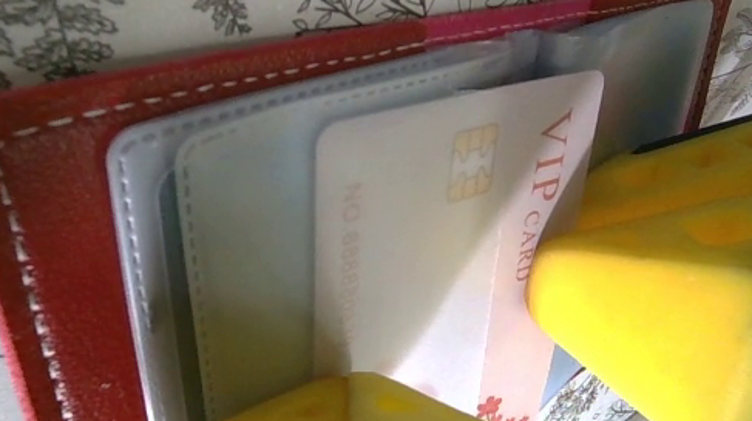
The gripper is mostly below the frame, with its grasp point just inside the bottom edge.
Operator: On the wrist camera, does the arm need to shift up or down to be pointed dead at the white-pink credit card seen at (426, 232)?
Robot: Up
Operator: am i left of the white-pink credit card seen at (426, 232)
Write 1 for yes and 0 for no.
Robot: 1
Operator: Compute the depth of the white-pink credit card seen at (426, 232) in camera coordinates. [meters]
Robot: 0.090 meters
